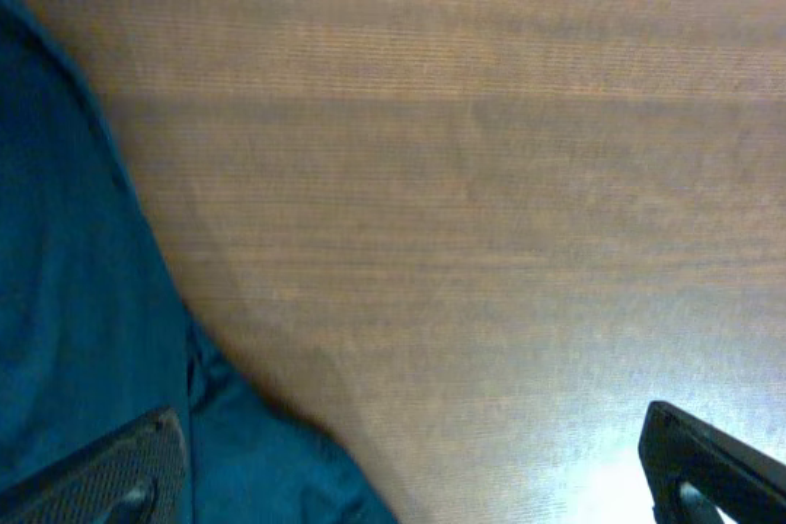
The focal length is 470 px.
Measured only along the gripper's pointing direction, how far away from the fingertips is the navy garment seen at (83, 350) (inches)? 3.7 in
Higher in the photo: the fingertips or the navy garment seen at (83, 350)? the navy garment seen at (83, 350)
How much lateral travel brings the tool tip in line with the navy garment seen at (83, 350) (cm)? 14.4 cm left
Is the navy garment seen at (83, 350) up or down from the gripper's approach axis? down
